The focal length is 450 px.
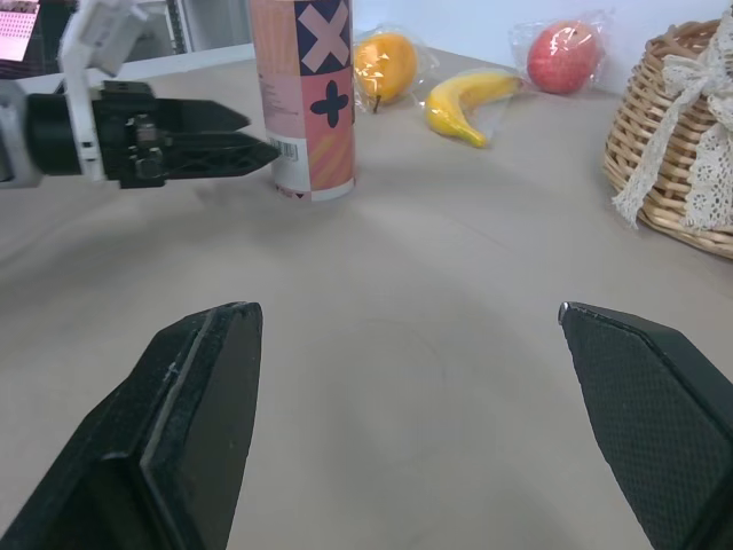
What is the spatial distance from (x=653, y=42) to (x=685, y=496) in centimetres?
36.3

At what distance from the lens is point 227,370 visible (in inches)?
2.89

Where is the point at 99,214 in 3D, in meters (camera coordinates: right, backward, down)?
(-0.187, -0.309, -0.042)

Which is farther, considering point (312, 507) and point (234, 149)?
point (234, 149)

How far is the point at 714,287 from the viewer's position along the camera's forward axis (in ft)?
0.841

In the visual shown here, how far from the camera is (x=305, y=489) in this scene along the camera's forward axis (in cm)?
15.8

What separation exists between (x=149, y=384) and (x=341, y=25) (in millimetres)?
280

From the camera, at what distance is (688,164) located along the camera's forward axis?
0.264 meters

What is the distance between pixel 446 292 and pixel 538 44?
0.424 m

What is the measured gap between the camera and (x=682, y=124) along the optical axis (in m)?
0.262

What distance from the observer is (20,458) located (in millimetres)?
171

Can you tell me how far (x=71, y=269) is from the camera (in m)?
0.262

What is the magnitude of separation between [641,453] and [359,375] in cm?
14.0

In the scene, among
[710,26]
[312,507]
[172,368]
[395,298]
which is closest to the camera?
[172,368]

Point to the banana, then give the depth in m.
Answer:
[470, 97], 0.488 m

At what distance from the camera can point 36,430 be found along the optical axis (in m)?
0.180

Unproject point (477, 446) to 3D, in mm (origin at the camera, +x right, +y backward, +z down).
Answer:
(42, -173, 66)

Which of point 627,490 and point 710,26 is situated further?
point 710,26
